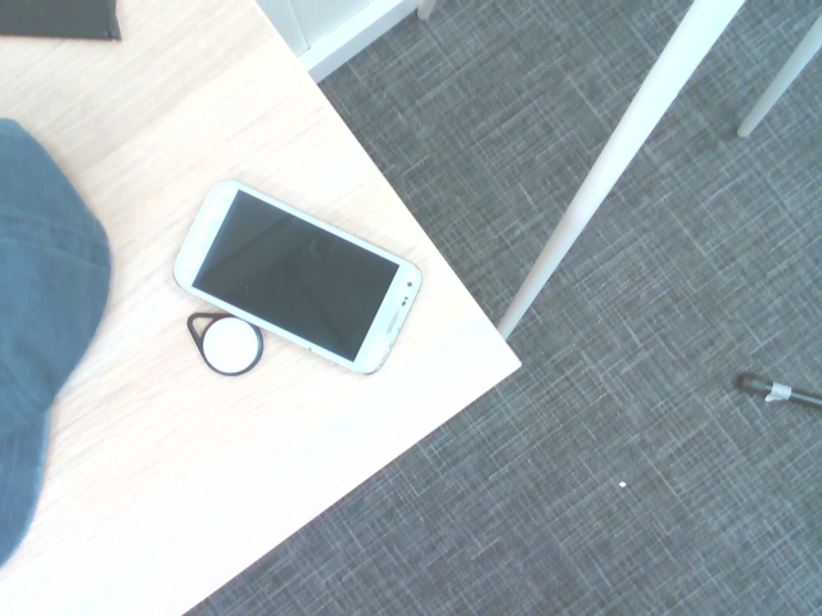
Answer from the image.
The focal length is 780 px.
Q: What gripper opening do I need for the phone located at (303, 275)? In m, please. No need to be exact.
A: 0.07 meters
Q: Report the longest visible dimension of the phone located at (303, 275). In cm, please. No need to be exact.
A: 13 centimeters
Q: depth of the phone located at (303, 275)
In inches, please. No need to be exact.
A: 17 inches
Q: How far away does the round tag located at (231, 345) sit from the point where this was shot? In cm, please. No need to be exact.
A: 44 centimeters
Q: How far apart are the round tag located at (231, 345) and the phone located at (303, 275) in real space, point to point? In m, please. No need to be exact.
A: 0.06 meters
